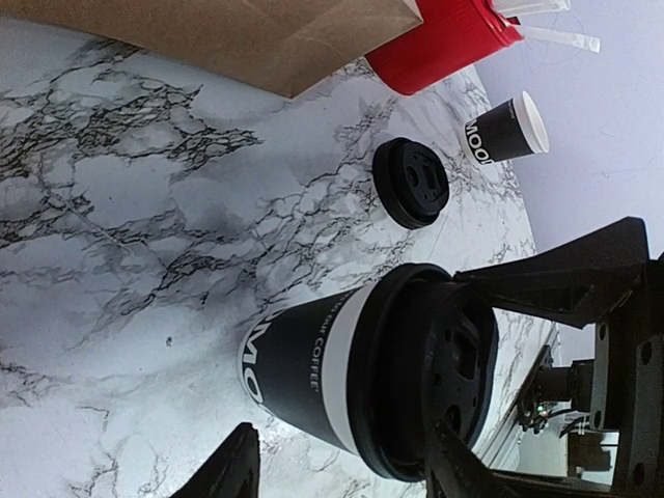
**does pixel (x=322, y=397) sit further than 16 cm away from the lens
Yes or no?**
No.

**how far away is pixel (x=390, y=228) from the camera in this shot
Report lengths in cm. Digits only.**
30.8

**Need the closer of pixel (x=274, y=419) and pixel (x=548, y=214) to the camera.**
pixel (x=274, y=419)

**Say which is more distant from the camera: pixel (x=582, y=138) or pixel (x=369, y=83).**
pixel (x=582, y=138)

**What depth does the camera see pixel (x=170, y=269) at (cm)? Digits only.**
17.6

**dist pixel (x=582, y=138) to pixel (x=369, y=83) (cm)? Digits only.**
50.2

